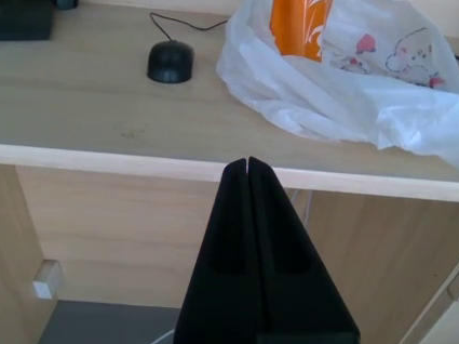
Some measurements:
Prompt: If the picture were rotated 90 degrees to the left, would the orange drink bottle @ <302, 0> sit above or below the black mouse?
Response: above

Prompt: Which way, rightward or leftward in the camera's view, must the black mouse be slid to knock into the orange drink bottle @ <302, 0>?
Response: rightward

